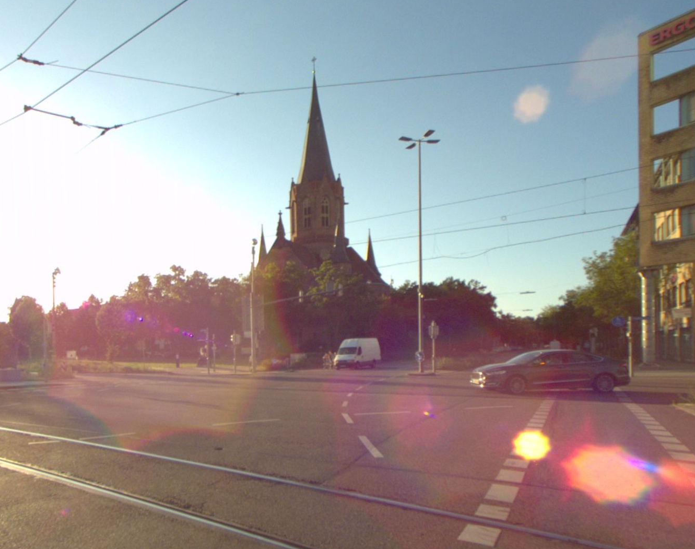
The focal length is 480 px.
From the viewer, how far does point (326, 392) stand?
60.4ft

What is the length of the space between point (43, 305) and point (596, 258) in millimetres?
55946

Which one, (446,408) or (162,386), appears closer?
(446,408)

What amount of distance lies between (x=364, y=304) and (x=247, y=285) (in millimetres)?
17041

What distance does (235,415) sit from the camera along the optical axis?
35.8 ft

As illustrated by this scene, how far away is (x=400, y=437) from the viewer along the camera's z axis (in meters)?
8.52

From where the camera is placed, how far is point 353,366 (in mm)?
40905

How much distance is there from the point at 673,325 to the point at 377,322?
111 ft

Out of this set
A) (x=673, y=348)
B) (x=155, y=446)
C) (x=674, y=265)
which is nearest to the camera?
(x=155, y=446)

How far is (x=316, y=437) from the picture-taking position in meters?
8.19

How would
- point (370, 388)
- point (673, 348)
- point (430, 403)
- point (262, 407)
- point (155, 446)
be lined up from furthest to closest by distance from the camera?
point (673, 348) > point (370, 388) > point (430, 403) > point (262, 407) > point (155, 446)

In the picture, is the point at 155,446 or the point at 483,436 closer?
the point at 155,446

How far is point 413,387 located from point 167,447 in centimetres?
1454

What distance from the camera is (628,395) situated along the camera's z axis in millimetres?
17532

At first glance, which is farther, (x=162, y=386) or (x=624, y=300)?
(x=624, y=300)

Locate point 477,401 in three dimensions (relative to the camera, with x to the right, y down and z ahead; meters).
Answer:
(3.74, 3.95, 15.26)

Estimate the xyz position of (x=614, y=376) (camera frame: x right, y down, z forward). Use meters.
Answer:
(8.31, 3.47, 17.38)

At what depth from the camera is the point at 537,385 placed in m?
17.1

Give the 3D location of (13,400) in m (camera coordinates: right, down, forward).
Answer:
(-10.95, 4.01, 13.22)

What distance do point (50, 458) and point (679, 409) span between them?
588 inches

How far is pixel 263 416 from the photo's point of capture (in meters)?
10.8

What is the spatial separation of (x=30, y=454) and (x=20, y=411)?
5821 millimetres

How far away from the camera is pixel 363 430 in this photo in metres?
9.18
